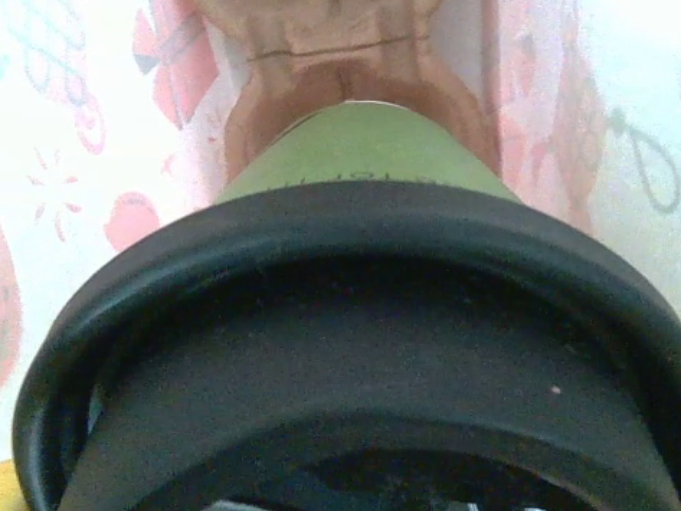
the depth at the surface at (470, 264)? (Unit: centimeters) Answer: 5.7 cm
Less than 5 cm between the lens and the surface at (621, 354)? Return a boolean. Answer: false
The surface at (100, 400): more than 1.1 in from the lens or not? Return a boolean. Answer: true
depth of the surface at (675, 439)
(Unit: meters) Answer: 0.067 m
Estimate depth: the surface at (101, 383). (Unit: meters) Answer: 0.068 m
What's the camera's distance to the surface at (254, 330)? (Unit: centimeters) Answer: 5.8 cm
